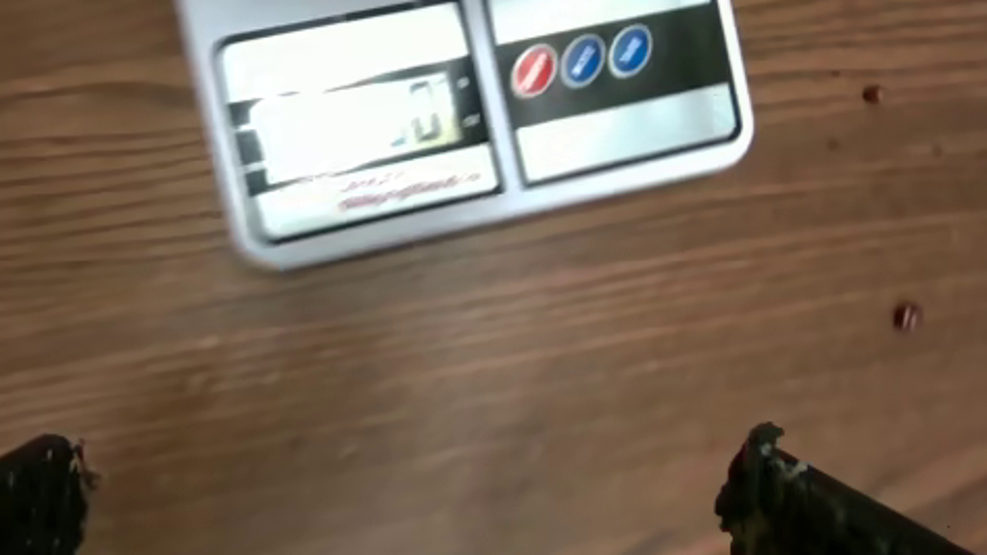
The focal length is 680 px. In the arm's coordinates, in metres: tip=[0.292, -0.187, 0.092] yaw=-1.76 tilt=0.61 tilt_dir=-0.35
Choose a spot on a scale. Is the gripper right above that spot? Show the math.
Scale: pixel (466, 55)
Spot straight below the gripper: (374, 407)
Offset right in the picture ≈ 0.023 m
Offset up in the picture ≈ 0.097 m
Picture right, in the arm's axes = (cos(yaw), sin(yaw)) = (cos(-1.76), sin(-1.76)) = (-0.188, -0.982)
Picture up, in the arm's axes = (-sin(yaw), cos(yaw)) = (0.982, -0.188)
Move = offset right × picture right + offset up × picture up = 0.023 × (-0.188, -0.982) + 0.097 × (0.982, -0.188) = (0.091, -0.041) m
Target = tip + move = (0.292, -0.187) + (0.091, -0.041) = (0.383, -0.228) m
Length of the move = √(0.091² + (-0.041)²) = 0.100 m
Lined up (within 0.02 m)? 0.100 ≥ 0.02, so no
